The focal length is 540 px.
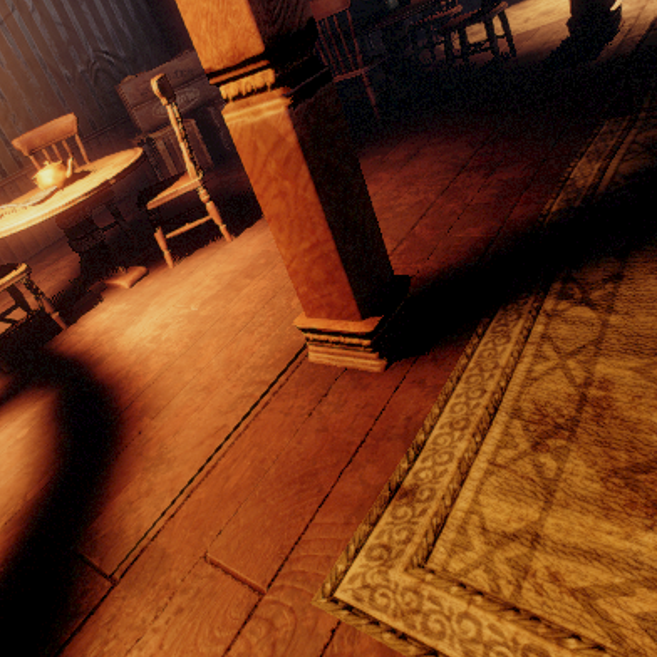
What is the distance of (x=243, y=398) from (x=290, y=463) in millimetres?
453

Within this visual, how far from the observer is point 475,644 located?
127 centimetres

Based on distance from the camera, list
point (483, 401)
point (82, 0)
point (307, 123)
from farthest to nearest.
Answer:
1. point (82, 0)
2. point (483, 401)
3. point (307, 123)

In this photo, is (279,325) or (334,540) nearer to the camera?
(334,540)

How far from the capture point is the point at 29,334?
3694mm

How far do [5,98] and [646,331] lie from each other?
625 centimetres

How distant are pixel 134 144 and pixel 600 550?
6122 millimetres

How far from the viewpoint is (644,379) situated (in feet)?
5.64

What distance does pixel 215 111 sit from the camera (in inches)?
245

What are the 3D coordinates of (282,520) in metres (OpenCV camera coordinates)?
(-0.16, 0.59, 1.70)

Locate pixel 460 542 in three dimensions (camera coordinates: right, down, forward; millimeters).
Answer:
(316, 534, 1462)

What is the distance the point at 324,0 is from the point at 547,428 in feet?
14.6

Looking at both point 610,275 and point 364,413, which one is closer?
point 364,413

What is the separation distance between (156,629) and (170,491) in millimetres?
490

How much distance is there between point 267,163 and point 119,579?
145cm

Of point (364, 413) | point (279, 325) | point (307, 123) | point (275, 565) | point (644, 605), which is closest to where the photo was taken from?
point (644, 605)

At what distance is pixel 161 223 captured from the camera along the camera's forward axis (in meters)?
4.03

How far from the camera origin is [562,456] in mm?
1587

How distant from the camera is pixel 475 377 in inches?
76.0

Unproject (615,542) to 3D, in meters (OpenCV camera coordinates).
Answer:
(0.63, 0.48, 1.36)

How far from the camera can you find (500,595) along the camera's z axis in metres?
1.33

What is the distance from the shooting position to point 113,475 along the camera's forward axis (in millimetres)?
2109

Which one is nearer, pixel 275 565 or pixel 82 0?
pixel 275 565
